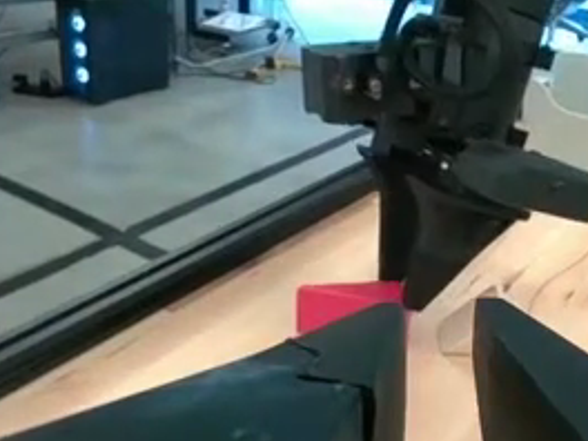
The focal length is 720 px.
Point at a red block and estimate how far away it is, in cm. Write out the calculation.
Location: (326, 301)
Edges: (297, 312), (389, 283)
Span in pixels = sqrt((389 - 297)^2 + (312 - 283)^2) = 96 px
Physical span: about 5.1 cm
Distance = focal length * physical span / span in pixels = 720 * 5.1 / 96 = 38.2 cm
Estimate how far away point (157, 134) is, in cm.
301.7
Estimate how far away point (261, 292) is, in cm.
43.3
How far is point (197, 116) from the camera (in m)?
3.256
